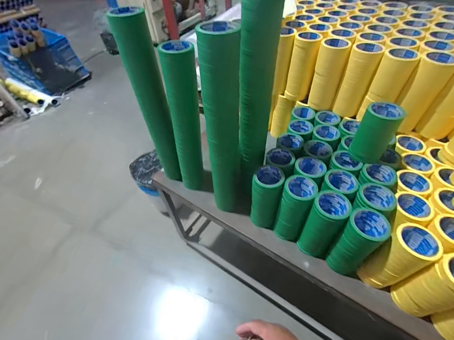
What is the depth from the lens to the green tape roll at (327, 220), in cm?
69.7
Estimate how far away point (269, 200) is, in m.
0.734
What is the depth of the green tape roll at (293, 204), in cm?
74.3
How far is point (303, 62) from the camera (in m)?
0.873
